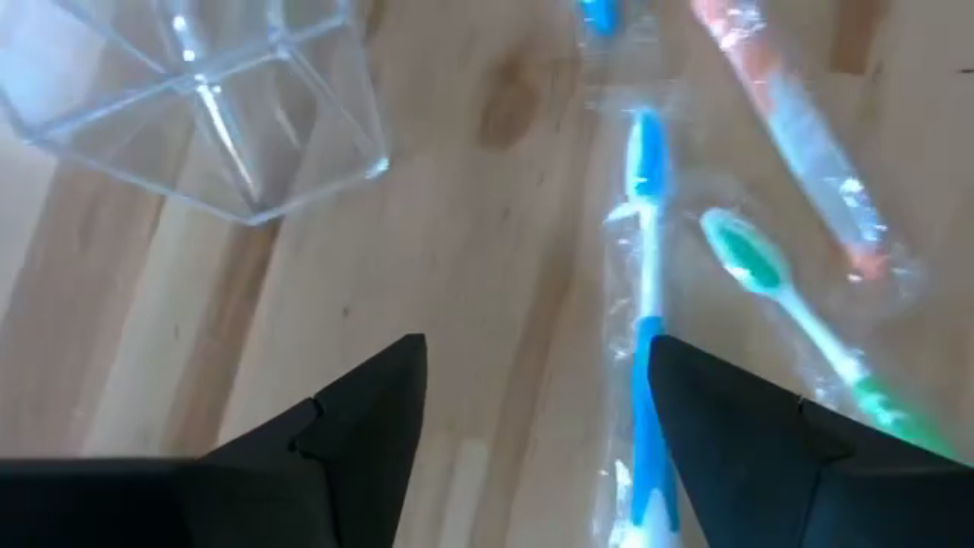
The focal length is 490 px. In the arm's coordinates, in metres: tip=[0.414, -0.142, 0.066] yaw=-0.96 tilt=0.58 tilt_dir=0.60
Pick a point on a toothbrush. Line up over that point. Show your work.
Toothbrush: at (749, 256)
Where the gripper would land: (522, 373)
Error right in the image ~ 0.066 m
Error up in the image ~ 0.032 m
Image right, in the arm's axes = (cos(yaw), sin(yaw)) = (cos(-0.96), sin(-0.96)) = (0.574, -0.819)
Image up, in the arm's axes = (-sin(yaw), cos(yaw)) = (0.819, 0.574)
Move = error right * image right + error up * image up = 0.066 * (0.574, -0.819) + 0.032 * (0.819, 0.574) = (0.064, -0.036) m
Target = tip + move = (0.414, -0.142) + (0.064, -0.036) = (0.478, -0.178) m
Length of the move = sqrt(0.064**2 + (-0.036)**2) = 0.073 m
Lined up before the move (within 0.02 m)? 0.073 >= 0.02, so no
